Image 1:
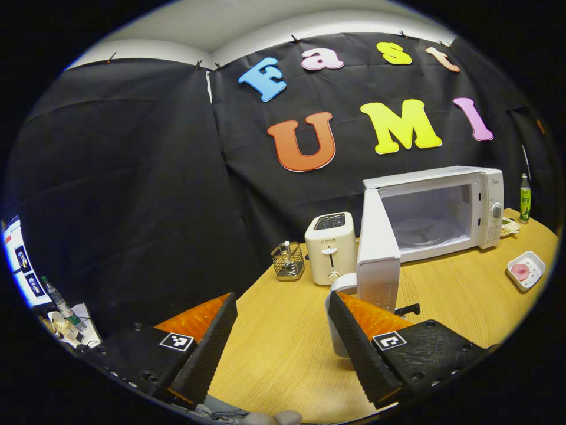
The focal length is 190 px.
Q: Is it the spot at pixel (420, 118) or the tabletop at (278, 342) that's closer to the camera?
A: The tabletop at (278, 342)
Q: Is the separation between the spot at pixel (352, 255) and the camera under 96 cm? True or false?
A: True
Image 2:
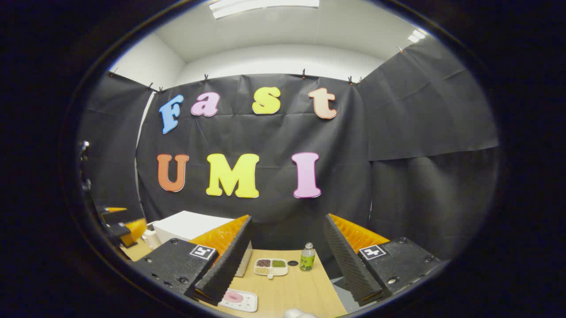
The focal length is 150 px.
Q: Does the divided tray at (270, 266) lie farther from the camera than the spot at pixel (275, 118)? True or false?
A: False
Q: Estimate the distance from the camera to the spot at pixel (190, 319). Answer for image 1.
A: 8.9 cm
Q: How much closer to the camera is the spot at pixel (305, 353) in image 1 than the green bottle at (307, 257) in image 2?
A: 22.7 cm
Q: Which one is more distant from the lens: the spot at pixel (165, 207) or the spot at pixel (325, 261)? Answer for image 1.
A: The spot at pixel (165, 207)
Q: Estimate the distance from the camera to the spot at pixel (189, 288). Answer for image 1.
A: 67.6 cm
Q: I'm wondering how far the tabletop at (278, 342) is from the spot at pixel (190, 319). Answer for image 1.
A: 27.3 cm
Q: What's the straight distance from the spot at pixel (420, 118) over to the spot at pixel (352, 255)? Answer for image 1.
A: 76.6 cm
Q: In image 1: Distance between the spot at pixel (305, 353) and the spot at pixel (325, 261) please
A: 24.3 cm
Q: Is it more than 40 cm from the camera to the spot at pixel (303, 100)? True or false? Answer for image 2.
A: True
